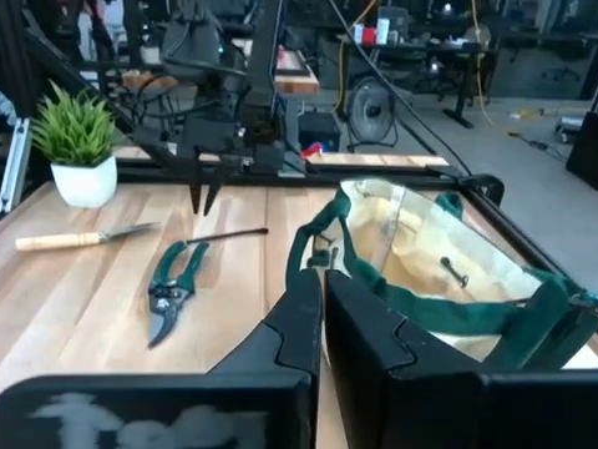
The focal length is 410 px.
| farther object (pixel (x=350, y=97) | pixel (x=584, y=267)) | pixel (x=350, y=97) |
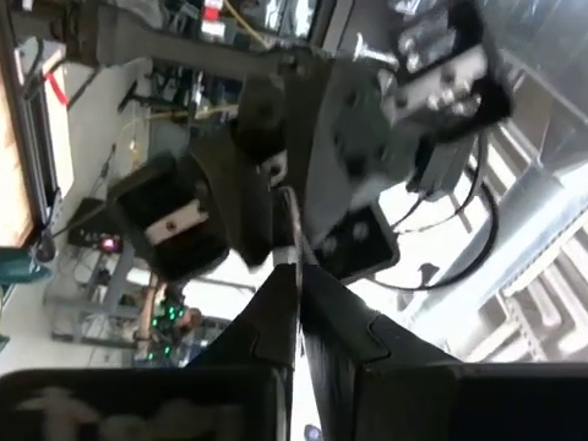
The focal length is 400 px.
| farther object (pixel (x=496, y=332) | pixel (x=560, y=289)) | pixel (x=496, y=332) |
